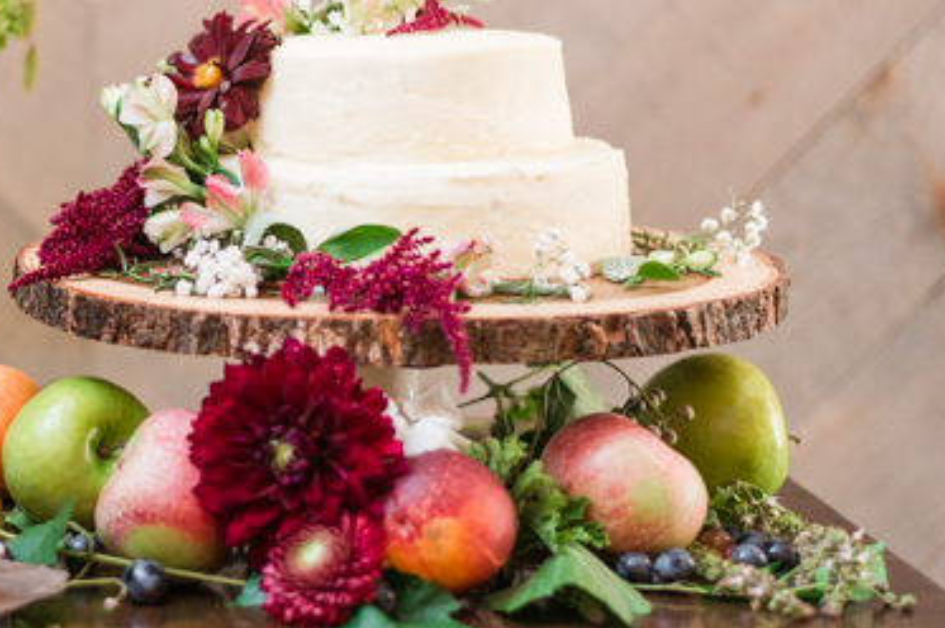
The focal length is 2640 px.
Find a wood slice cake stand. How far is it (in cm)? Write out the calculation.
Position in the image: (424, 348)
Edges: (21, 310), (781, 317)
Apparent size = sqrt((781 - 21)^2 + (317 - 310)^2) = 760 px
Actual size: about 37.7 cm
Distance from the camera = focal length * actual size / apparent size = 2640 * 37.7 / 760 = 131.0 cm
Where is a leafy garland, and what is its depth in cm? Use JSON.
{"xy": [530, 568], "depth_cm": 133.6}
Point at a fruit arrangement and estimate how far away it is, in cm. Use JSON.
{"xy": [388, 492], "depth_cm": 130.0}
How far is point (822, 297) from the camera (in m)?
2.03
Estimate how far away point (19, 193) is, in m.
2.04
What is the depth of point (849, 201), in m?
2.02
